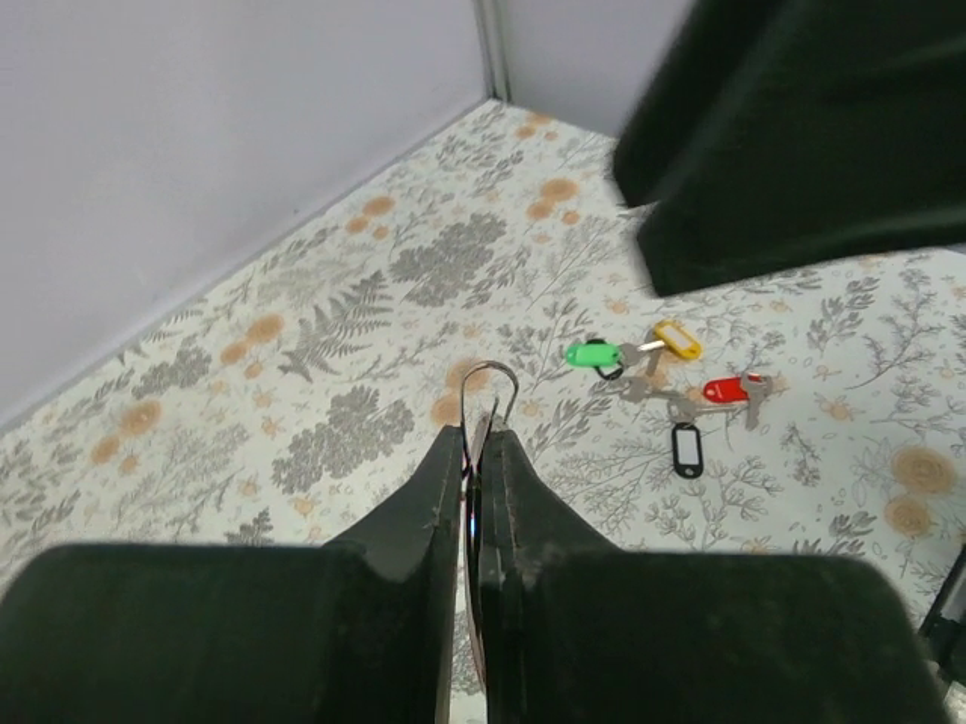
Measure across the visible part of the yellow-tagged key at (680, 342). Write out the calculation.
Actual size ≈ 4.4 cm
Edge pixels: (661, 323), (696, 358)
Apparent size = √((696 − 661)² + (358 − 323)²) = 49 px
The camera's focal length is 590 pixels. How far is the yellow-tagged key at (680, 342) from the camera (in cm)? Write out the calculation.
Distance from the camera = focal length × actual size / apparent size = 590 × 4.4 / 49 = 53.0 cm
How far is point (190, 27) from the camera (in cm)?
56.4
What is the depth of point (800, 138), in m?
0.076
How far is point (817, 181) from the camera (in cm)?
7.9
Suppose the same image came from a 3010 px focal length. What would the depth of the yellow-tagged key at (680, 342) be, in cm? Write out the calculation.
Distance from the camera = focal length × actual size / apparent size = 3010 × 4.4 / 49 = 270.3 cm
